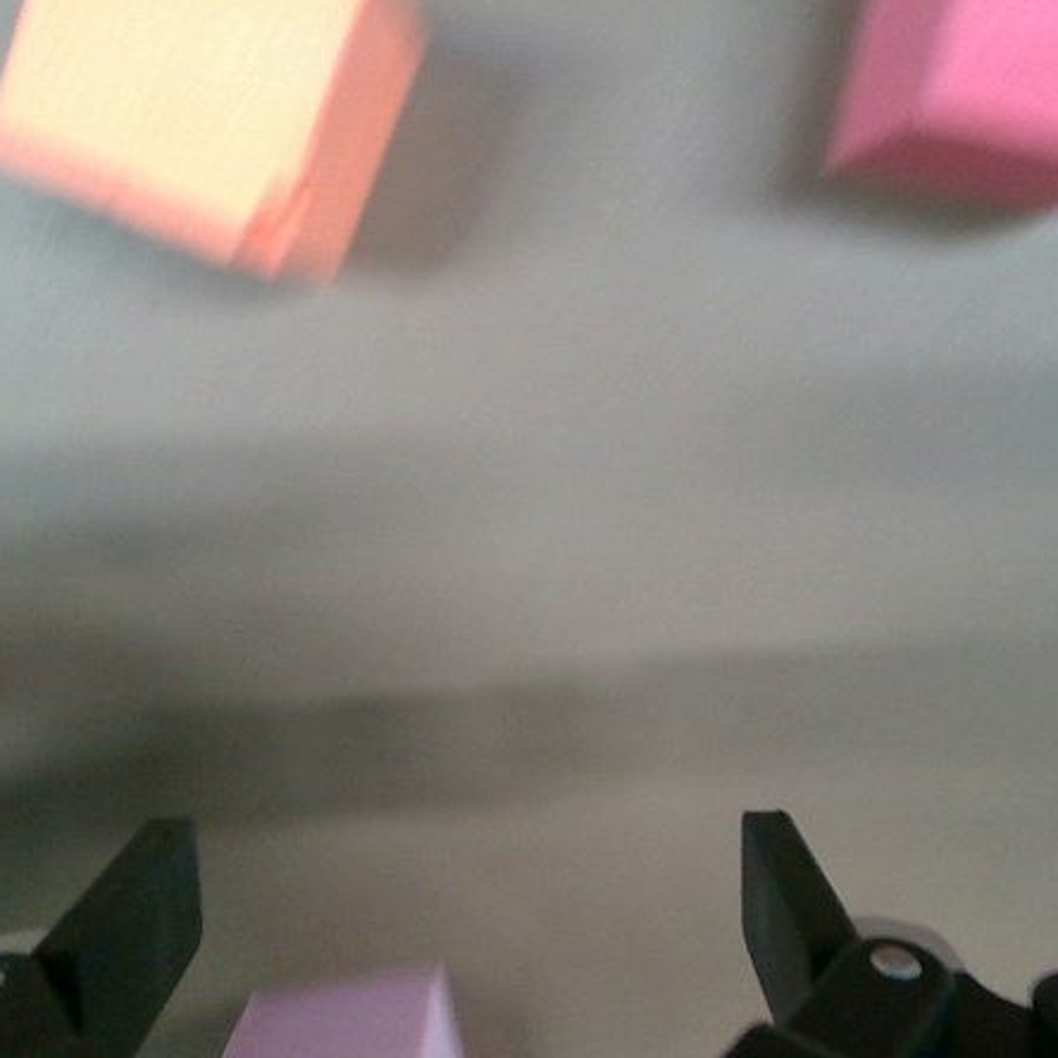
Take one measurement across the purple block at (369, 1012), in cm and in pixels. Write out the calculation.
Actual size ≈ 6.3 cm
Endpoints: (244, 1012), (453, 1012)
Size in pixels = 453 - 244 = 209 px
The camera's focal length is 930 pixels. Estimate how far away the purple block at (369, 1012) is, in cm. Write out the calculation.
Distance from the camera = focal length * actual size / size in pixels = 930 * 6.3 / 209 = 28.0 cm
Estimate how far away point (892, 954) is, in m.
0.105
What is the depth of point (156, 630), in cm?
26.0
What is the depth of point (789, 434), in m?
0.243
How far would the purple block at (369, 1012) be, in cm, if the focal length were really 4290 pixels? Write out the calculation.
Distance from the camera = focal length * actual size / size in pixels = 4290 * 6.3 / 209 = 129.3 cm
